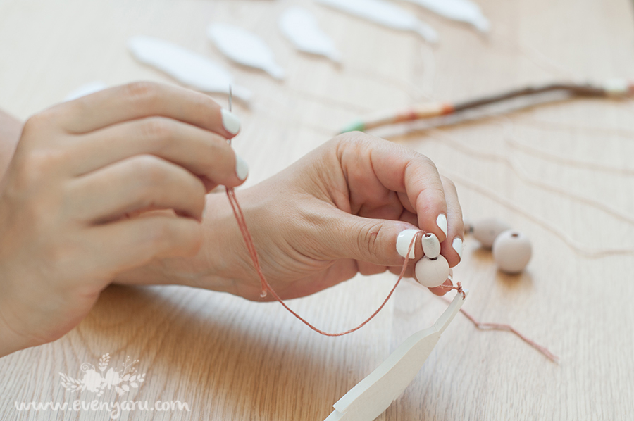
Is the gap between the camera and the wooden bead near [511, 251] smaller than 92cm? Yes.
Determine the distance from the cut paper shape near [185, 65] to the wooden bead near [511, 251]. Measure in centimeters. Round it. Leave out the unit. 25
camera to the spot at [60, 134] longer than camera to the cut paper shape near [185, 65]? No.
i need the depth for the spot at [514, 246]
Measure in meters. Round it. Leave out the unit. 0.37
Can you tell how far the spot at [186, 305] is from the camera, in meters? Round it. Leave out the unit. 0.35
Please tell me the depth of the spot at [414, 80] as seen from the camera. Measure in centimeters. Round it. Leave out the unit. 51
